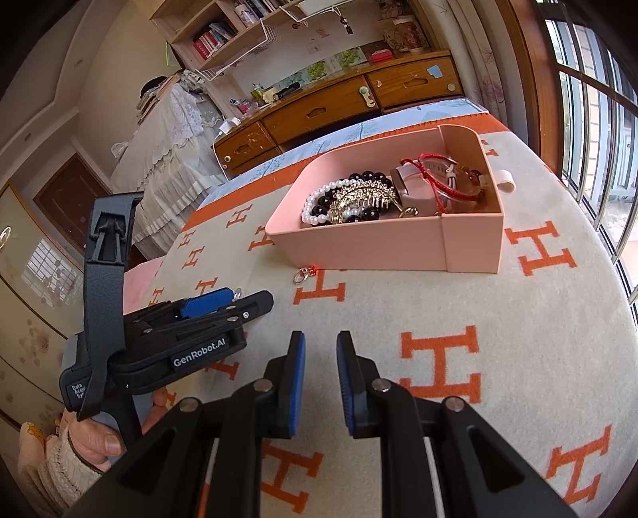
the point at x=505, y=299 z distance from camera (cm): 11.6
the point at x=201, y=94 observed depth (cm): 100.2
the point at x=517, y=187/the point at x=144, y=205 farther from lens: point at x=144, y=205
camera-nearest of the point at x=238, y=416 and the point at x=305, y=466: point at x=238, y=416
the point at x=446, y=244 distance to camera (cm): 12.9
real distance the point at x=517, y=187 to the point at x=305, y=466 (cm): 26.9
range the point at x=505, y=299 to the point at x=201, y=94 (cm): 159.8
